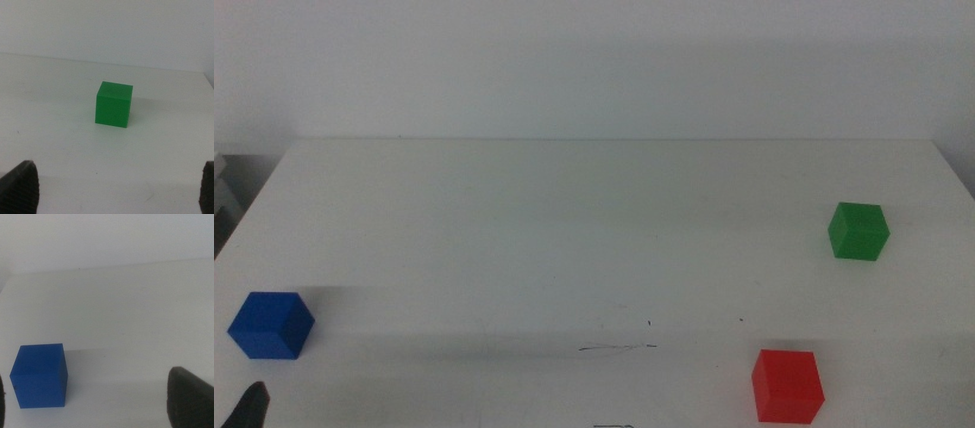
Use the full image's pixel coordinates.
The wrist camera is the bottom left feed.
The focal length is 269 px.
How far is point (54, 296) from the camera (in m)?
0.503
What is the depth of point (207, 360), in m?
0.322
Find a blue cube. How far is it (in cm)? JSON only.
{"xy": [39, 376], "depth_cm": 25.2}
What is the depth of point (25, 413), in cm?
28.1
